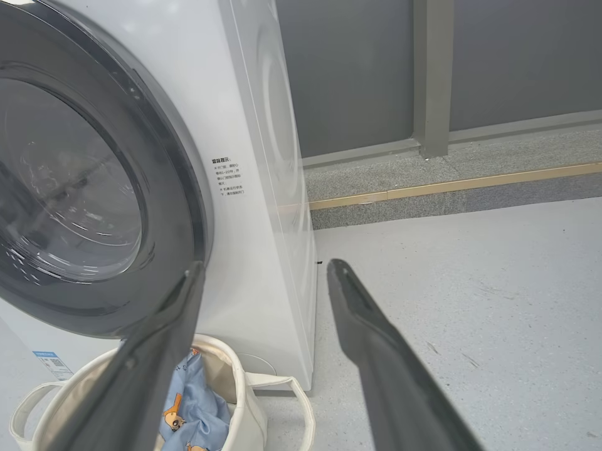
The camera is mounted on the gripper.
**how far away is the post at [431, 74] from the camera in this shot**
120.9 cm.

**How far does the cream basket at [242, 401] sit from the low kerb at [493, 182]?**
109.6 cm or so.

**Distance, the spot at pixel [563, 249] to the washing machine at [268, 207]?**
approx 94.7 cm

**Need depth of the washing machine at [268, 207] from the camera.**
About 41.8 cm.

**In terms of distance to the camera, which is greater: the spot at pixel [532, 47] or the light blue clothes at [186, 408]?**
The spot at pixel [532, 47], it's more distant.

